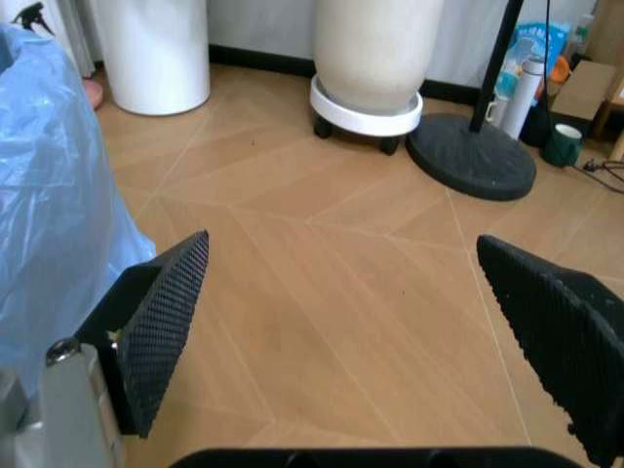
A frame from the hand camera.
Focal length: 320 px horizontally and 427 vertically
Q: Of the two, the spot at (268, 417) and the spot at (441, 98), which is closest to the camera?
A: the spot at (268, 417)
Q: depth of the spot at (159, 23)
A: approx. 95.2 centimetres
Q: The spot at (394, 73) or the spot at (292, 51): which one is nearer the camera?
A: the spot at (394, 73)
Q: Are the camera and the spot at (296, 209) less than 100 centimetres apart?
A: yes
